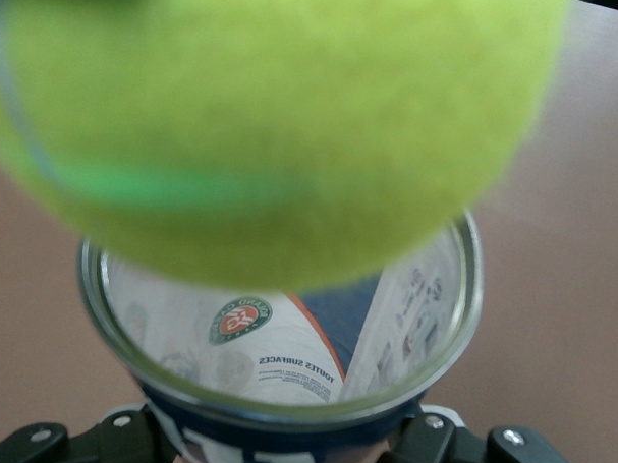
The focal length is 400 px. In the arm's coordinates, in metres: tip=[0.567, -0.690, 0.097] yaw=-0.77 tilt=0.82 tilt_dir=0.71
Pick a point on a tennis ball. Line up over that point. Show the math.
Tennis ball: pixel (241, 141)
Where the gripper would land: (288, 392)
Offset right in the picture ≈ -0.013 m
Offset up in the picture ≈ 0.001 m
Picture right, in the arm's axes = (cos(yaw), sin(yaw)) = (cos(-0.77), sin(-0.77)) = (0.718, -0.696)
Picture up, in the arm's axes = (-sin(yaw), cos(yaw)) = (0.696, 0.718)
Move = offset right × picture right + offset up × picture up = -0.013 × (0.718, -0.696) + 0.001 × (0.696, 0.718) = (-0.009, 0.010) m
Goal = tip + move = (0.567, -0.690) + (-0.009, 0.010) = (0.558, -0.680) m
Length of the move = √((-0.009)² + 0.010²) = 0.013 m
Lined up before moving (within 0.02 m)? 0.013 < 0.02, so yes
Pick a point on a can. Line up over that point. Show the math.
Can: pixel (273, 387)
Where the gripper would land: (288, 392)
Offset right in the picture ≈ -0.007 m
Offset up in the picture ≈ 0.007 m
Picture right, in the arm's axes = (cos(yaw), sin(yaw)) = (cos(-0.77), sin(-0.77)) = (0.718, -0.696)
Picture up, in the arm's axes = (-sin(yaw), cos(yaw)) = (0.696, 0.718)
Move = offset right × picture right + offset up × picture up = -0.007 × (0.718, -0.696) + 0.007 × (0.696, 0.718) = (0.000, 0.010) m
Goal = tip + move = (0.567, -0.690) + (0.000, 0.010) = (0.567, -0.680) m
Length of the move = √(0.000² + 0.010²) = 0.010 m
Lined up before moving (within 0.02 m)? 0.010 < 0.02, so yes
